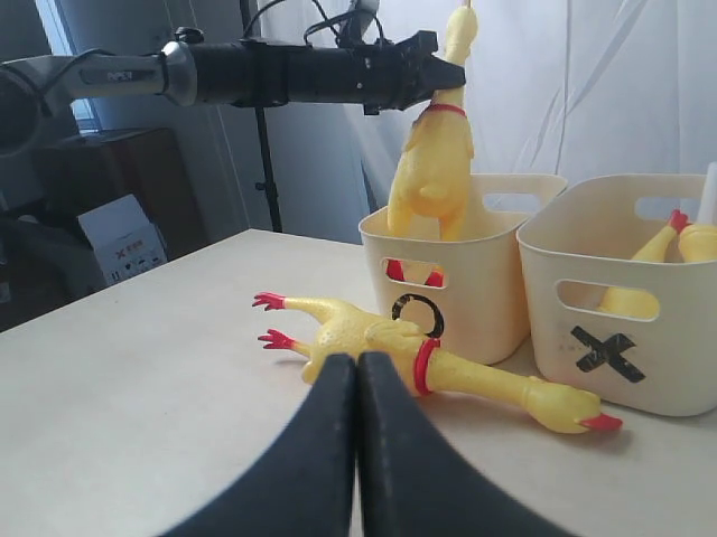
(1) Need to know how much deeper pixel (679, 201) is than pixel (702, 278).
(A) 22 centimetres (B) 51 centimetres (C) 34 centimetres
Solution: (A)
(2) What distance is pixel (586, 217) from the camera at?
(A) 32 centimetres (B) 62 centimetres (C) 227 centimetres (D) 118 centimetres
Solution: (B)
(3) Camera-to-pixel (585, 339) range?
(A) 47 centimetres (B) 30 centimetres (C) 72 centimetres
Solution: (A)
